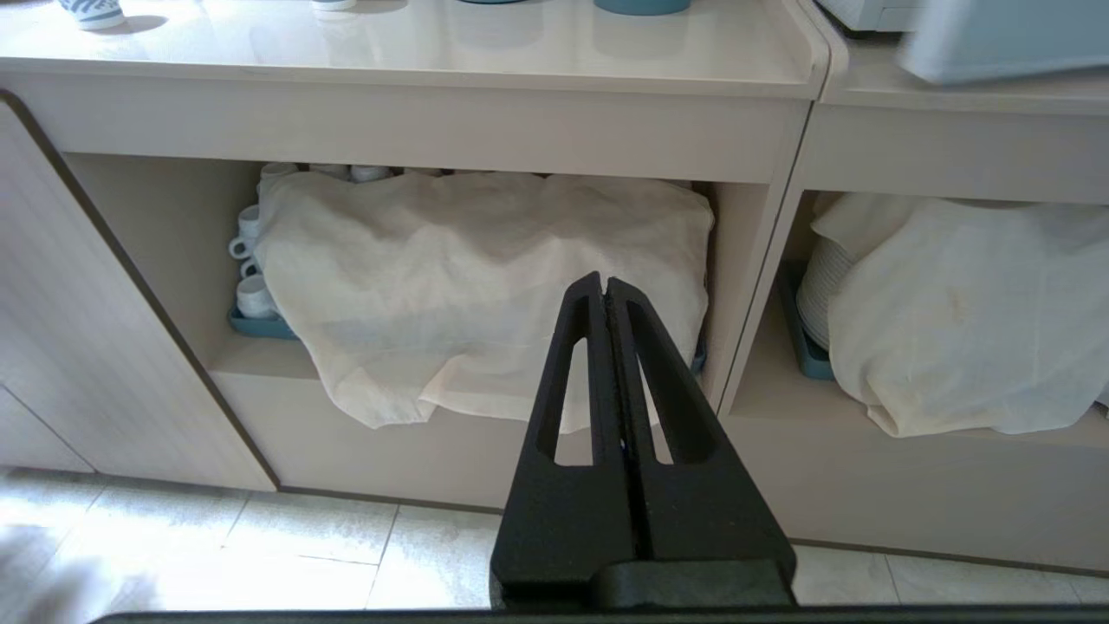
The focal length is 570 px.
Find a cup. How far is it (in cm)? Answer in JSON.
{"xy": [256, 304], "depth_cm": 94.0}
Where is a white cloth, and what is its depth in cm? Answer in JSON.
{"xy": [421, 265], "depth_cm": 85.1}
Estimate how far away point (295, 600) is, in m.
1.03
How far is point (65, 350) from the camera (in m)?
0.90
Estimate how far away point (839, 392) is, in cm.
88.1
